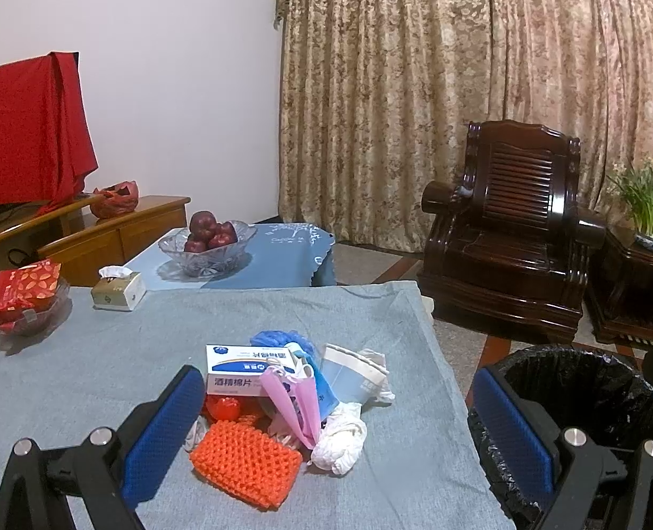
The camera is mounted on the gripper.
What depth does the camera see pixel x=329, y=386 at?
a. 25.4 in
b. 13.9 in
b
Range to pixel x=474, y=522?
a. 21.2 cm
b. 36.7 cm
a
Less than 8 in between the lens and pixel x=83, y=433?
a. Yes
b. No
b
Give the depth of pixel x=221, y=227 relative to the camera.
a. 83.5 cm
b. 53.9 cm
a
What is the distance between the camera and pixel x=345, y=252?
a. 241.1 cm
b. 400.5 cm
a
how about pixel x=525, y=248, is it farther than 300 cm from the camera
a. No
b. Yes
a
